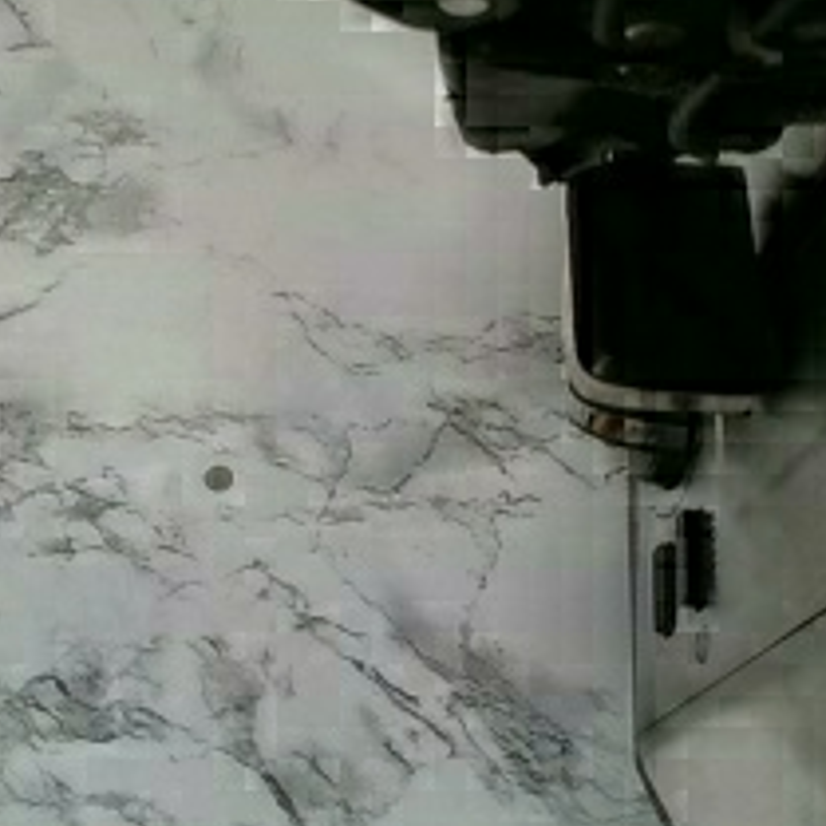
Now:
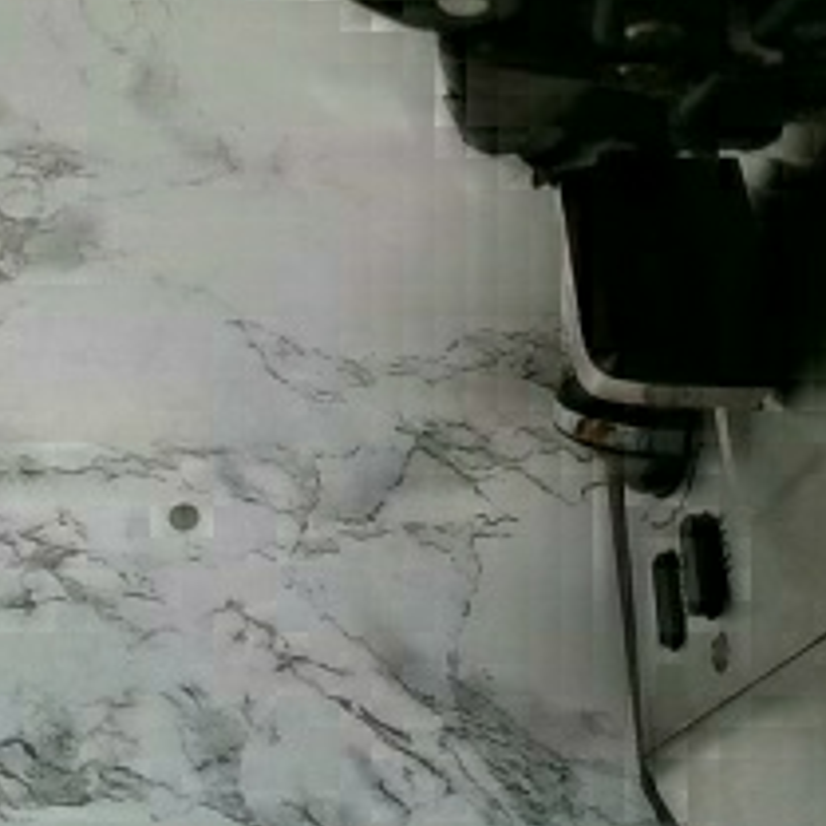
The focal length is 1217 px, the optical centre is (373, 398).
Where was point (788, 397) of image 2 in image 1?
[777, 400]
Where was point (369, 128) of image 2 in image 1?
[425, 106]
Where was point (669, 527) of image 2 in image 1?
[670, 520]
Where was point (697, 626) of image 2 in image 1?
[685, 617]
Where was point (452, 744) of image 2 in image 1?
[459, 711]
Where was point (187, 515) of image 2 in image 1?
[221, 477]
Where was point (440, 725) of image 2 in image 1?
[449, 691]
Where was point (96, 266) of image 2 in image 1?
[152, 233]
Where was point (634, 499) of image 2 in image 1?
[645, 489]
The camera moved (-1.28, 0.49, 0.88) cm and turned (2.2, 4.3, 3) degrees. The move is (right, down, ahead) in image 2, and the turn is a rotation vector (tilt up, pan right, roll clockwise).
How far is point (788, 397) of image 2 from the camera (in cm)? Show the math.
In image 1: (777, 400)
Lens distortion: small
Without the rotation = (777, 400) rotated by (-2.2, -4.3, -3) degrees = (679, 428)
Shift in x = 679 − 788 = -109 px
Pixels from centre = 679 − 373 = 306 px
Depth = (focal length × move right − pixels from centre × move ahead) ÷ shift = (1217 × (-1.28) − 306 × 0.88) ÷ (-109) = (-1557.76 − 269.28) ÷ (-109) = -1827.04 ÷ (-109) = 16.8 cm
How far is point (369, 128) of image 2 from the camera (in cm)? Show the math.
In image 1: (425, 106)
Lens distortion: small
Without the rotation = (425, 106) rotated by (-2.2, -4.3, -3) degrees = (320, 155)
Shift in x = 320 − 369 = -49 px
Pixels from centre = 320 − 373 = -53 px
Depth = (focal length × move right − pixels from centre × move ahead) ÷ shift = (1217 × (-1.28) − (-53) × 0.88) ÷ (-49) = (-1557.76 − (-46.64)) ÷ (-49) = -1511.12 ÷ (-49) = 30.8 cm
